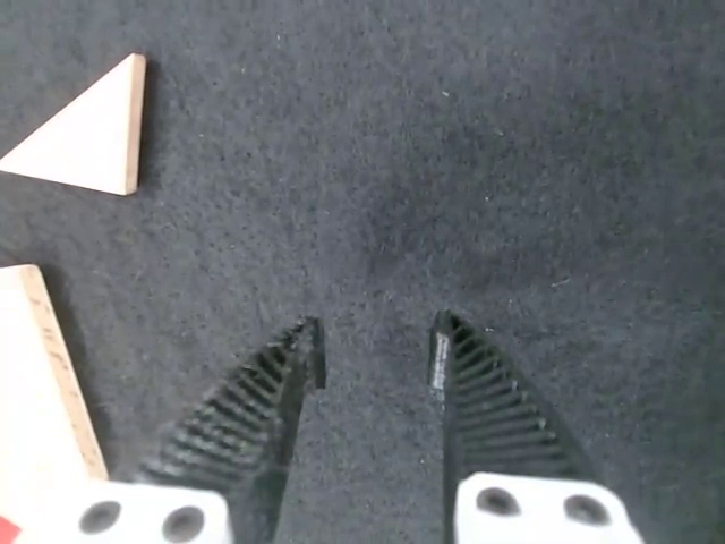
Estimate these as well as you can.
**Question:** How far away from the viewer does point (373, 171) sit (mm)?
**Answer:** 135 mm.

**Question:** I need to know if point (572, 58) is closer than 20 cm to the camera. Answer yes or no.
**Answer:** Yes.

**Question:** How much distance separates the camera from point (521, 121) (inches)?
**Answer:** 5.1 in.

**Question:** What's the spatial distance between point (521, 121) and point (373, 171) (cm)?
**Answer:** 3.9 cm.

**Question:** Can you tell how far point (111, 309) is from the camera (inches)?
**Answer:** 5.9 in.

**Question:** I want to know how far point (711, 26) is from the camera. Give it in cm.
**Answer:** 12.0 cm.

